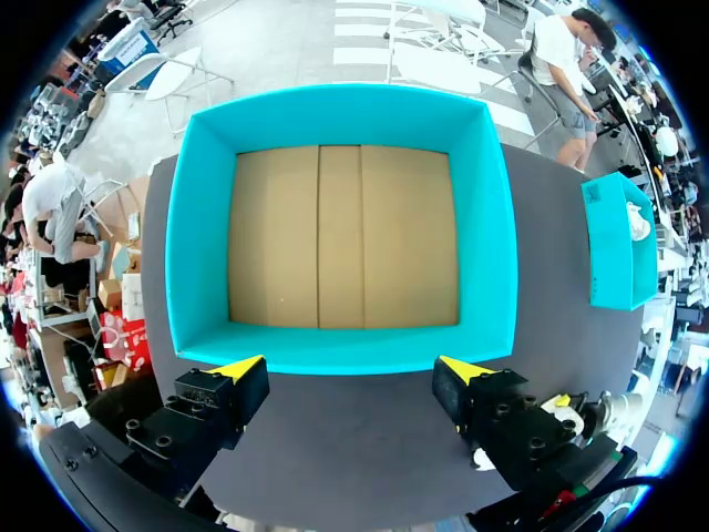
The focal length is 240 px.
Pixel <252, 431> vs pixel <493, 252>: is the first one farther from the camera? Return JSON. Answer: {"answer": true}
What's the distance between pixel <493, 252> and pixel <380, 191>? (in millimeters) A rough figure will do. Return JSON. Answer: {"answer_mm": 182}
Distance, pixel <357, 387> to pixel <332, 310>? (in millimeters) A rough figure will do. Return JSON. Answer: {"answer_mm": 131}
